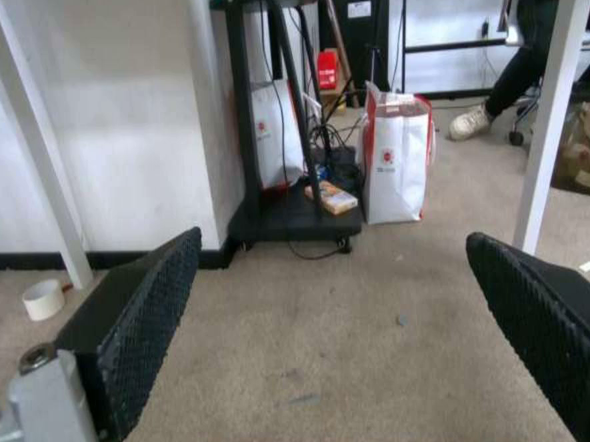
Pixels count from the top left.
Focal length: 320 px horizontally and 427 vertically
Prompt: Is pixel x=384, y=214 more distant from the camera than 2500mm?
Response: no

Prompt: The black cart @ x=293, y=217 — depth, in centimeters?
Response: Approximately 102.0cm.

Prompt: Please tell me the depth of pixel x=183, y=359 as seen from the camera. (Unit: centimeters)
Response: Roughly 72.4cm.

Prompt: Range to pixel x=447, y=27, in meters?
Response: It's about 2.477m away.

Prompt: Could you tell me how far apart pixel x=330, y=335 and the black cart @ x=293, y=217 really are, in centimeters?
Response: Straight line: 36.3cm.

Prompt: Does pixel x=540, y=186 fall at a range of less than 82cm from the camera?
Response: yes

